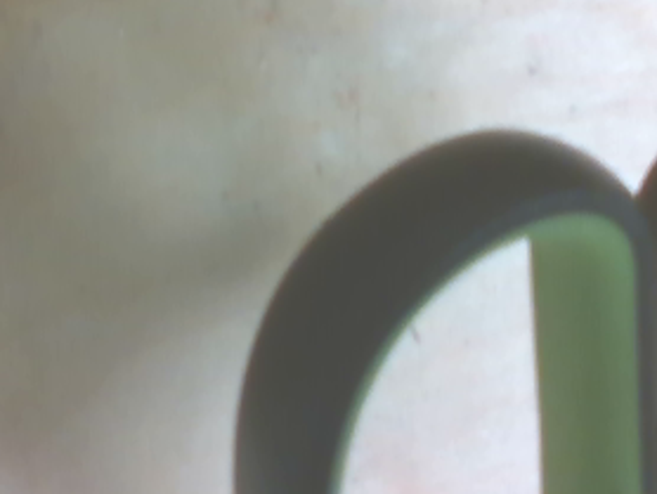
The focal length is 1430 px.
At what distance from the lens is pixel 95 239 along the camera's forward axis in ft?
0.698

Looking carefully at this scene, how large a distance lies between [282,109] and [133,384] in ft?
0.154

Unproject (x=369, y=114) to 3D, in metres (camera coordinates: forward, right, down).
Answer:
(0.215, 0.006, -0.020)

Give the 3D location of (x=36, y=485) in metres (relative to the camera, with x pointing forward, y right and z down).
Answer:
(0.216, -0.044, 0.036)

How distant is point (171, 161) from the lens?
0.695ft

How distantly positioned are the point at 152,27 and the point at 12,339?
0.051m

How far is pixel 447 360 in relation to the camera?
225 millimetres

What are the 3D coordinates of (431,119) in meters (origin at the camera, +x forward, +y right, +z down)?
(0.216, 0.015, -0.019)

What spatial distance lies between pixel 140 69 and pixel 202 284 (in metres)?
0.034

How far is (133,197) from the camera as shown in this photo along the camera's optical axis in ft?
0.695

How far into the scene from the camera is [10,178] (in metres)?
0.210

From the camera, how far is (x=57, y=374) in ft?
0.703

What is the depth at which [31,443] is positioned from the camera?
215 mm

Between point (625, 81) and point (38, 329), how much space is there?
0.095m

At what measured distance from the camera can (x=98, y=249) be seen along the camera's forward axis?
213 millimetres

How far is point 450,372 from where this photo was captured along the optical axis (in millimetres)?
225
